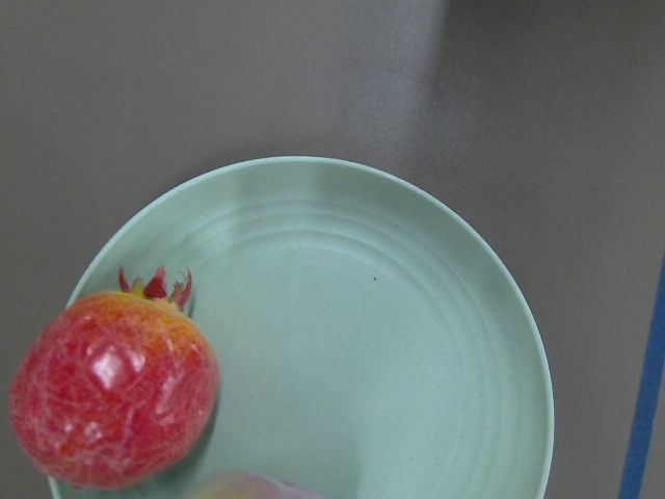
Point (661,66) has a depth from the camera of 26 centimetres.
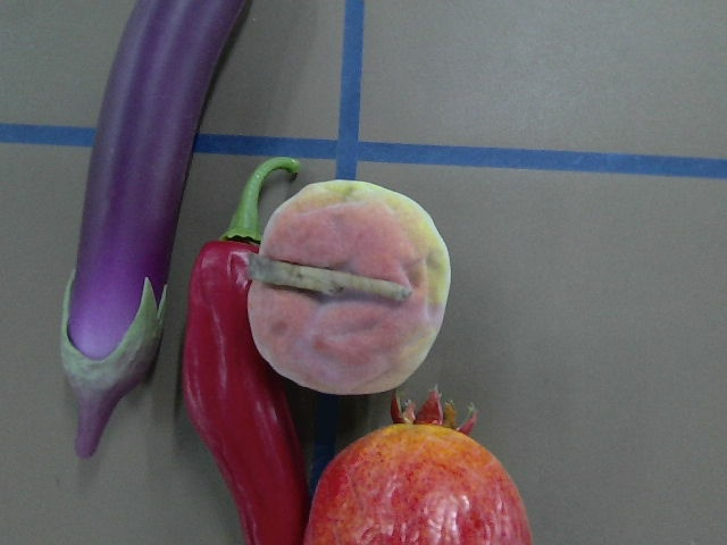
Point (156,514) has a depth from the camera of 23 centimetres.
